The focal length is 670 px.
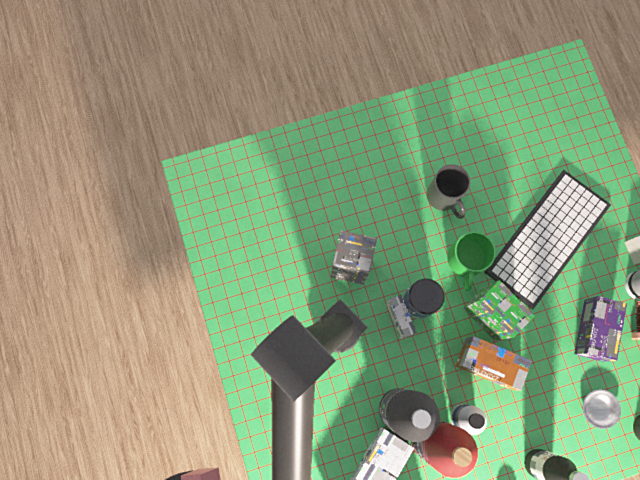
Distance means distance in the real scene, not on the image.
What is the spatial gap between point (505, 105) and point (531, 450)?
770 mm

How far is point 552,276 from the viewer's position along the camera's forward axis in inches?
57.30

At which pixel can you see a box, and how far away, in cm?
(493, 363), 135.8 cm

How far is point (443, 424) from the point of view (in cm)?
122.7

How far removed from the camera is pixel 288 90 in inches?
90.56

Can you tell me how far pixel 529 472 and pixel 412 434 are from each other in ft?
1.228

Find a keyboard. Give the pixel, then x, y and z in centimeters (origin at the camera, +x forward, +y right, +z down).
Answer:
[548,239], at (147.2, 50.6, -0.1)

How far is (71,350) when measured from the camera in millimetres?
2124

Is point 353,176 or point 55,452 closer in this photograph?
point 353,176

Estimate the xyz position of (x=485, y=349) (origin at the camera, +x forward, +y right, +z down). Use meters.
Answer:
(1.363, 0.339, 0.224)

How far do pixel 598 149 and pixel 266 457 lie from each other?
1012 millimetres

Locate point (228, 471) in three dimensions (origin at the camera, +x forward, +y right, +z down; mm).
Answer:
(2053, -283, 715)

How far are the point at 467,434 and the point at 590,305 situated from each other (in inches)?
17.68

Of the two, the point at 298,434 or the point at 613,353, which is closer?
the point at 298,434

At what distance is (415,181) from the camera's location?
151.1cm

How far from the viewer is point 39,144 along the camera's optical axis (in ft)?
7.410

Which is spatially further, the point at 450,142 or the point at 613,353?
the point at 450,142

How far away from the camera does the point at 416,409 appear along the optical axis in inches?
44.60

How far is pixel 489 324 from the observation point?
1374mm
